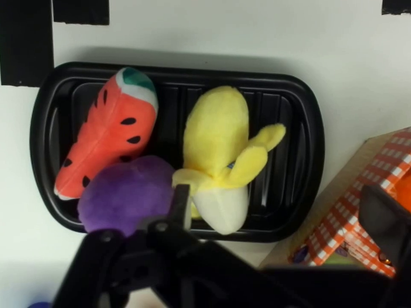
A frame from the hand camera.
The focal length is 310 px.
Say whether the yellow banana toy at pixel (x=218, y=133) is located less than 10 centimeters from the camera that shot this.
no
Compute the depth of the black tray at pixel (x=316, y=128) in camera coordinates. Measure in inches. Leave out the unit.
10.5
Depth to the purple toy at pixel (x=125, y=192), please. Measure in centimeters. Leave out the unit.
23.6
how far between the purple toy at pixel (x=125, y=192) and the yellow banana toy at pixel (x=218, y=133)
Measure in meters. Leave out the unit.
0.083
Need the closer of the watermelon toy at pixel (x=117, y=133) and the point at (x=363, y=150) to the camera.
watermelon toy at pixel (x=117, y=133)
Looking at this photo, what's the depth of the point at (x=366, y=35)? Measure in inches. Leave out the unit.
11.1
